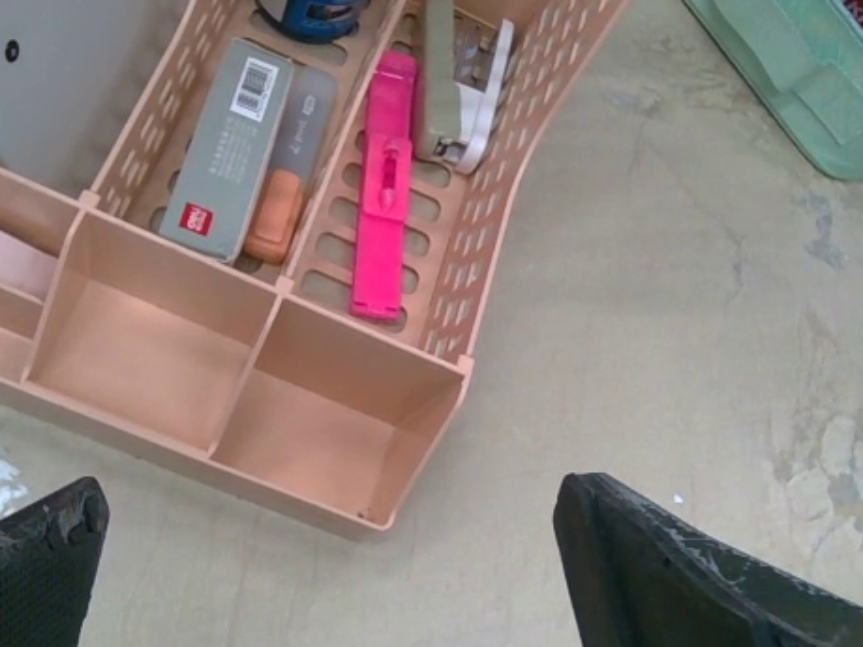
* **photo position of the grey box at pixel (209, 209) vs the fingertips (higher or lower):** higher
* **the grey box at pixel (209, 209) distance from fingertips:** 9.0in
